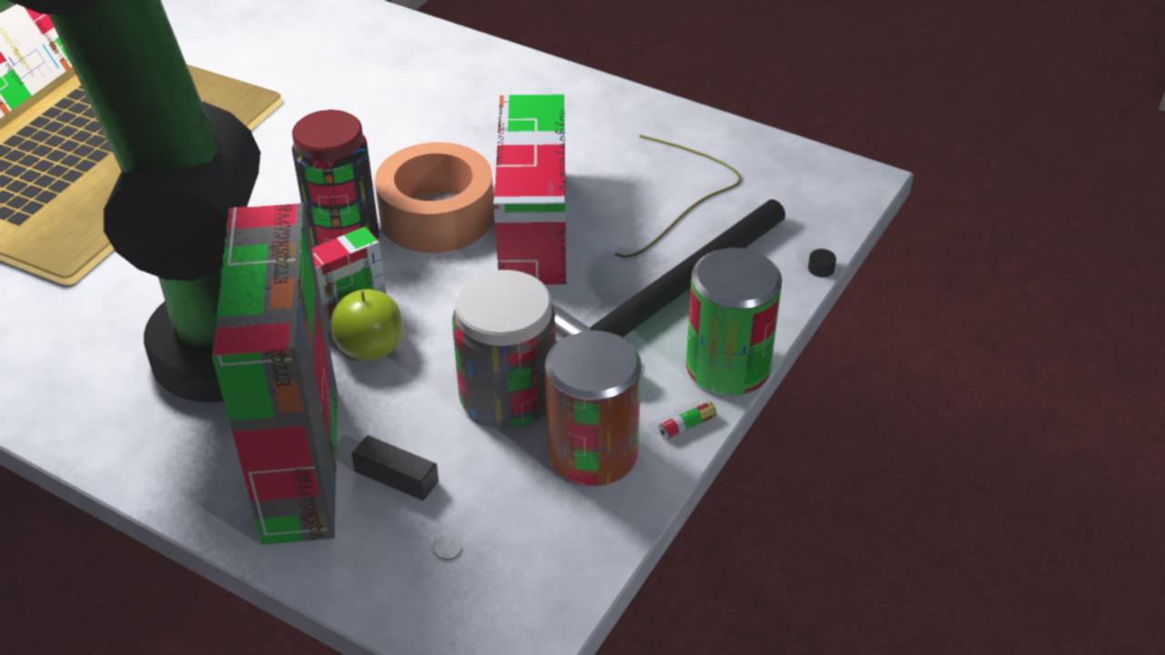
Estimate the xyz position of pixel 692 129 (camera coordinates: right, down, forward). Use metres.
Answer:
(0.116, -0.210, 1.465)

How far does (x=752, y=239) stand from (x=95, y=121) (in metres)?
0.704

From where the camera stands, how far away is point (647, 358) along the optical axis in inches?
47.85

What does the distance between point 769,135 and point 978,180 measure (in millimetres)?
1452

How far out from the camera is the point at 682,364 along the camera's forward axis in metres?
1.210

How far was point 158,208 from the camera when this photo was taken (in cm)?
104.3

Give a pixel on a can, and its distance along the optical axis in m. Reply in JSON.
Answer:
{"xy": [592, 408], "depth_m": 1.041}

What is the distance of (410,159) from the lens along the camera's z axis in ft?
4.426

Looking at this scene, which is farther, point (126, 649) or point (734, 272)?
point (126, 649)

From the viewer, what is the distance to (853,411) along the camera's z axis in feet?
7.606

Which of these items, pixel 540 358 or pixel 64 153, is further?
pixel 64 153

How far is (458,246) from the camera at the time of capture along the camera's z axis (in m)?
1.322

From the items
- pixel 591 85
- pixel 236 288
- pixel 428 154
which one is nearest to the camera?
pixel 236 288

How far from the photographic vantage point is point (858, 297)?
2525 mm

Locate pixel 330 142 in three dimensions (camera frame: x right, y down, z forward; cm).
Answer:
(-22.4, -16.5, 122.7)

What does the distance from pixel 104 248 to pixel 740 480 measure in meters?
1.188

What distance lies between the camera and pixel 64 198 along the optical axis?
4.471ft

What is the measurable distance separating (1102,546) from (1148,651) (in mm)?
189
